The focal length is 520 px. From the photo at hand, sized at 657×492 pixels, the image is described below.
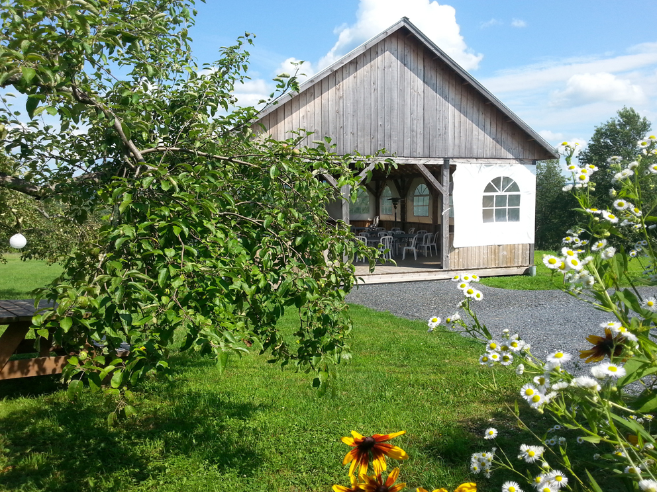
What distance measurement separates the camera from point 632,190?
151cm

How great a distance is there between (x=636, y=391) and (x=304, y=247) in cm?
370

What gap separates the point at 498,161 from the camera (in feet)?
41.0

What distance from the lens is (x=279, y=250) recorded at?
268 centimetres

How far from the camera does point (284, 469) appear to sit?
3.24 meters

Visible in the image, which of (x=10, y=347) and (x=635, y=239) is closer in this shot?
(x=635, y=239)

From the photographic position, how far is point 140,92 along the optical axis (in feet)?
10.2

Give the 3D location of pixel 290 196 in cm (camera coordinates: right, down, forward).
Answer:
(-23, -31, 316)

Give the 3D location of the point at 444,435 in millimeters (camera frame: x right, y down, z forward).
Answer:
(810, 1330, 3617)

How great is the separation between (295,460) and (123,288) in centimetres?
204

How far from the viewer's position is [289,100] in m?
10.4

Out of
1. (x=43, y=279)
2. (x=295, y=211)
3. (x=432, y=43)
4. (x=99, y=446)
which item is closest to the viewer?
(x=295, y=211)

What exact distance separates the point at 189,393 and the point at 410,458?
7.41ft

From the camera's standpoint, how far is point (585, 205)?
149cm

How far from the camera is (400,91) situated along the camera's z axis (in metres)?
11.5

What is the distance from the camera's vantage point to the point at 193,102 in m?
3.62

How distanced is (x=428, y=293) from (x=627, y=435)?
900 centimetres

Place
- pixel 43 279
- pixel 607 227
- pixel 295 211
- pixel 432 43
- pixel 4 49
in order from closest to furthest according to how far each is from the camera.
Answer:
pixel 607 227 → pixel 4 49 → pixel 295 211 → pixel 432 43 → pixel 43 279

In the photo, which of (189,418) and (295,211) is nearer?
(295,211)

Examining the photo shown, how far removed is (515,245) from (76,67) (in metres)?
12.2

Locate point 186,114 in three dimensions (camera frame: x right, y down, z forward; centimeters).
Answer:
(-91, -84, 329)

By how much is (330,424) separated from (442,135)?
9347mm

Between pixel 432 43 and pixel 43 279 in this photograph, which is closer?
pixel 432 43
